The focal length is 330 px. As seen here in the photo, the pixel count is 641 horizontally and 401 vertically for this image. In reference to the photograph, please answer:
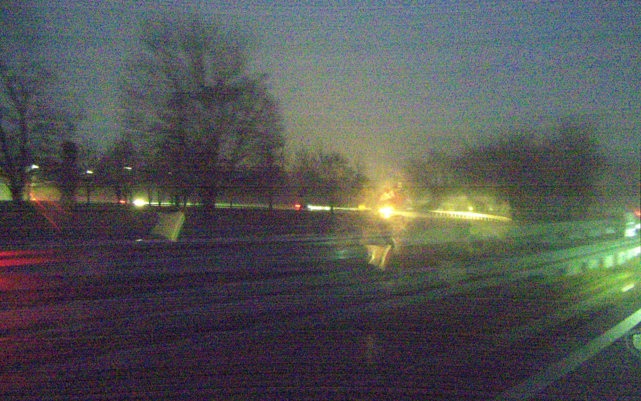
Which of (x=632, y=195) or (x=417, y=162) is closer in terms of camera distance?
(x=632, y=195)

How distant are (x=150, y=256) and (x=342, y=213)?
4780 cm

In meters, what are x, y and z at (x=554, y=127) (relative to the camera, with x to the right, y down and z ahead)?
(21.88, -6.81, 31.01)

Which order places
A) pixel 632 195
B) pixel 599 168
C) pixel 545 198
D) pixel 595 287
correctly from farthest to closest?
pixel 545 198 → pixel 599 168 → pixel 632 195 → pixel 595 287

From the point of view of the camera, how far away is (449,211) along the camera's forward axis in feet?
172

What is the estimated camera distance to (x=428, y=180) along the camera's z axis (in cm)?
6871

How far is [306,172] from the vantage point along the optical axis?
5549cm

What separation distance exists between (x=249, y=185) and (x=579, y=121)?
31.1 meters

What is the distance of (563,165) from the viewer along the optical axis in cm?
2969

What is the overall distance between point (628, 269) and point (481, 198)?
164 ft

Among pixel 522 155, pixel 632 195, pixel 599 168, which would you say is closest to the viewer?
pixel 632 195

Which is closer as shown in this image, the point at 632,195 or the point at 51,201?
the point at 632,195

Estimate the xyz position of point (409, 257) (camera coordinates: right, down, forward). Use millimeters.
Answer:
(2202, 1334, 8382)

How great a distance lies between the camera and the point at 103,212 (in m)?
38.7

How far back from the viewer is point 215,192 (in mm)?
31176

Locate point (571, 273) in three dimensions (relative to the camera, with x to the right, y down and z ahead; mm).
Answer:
(5098, 1397, 6757)

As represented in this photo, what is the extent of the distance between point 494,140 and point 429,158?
15575mm

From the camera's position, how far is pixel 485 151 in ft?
163

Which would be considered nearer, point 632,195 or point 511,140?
point 632,195

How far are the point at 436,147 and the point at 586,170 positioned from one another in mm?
40363

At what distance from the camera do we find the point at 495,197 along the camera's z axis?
5231 centimetres

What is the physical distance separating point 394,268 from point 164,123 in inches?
738

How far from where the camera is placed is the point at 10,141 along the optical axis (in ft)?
99.8
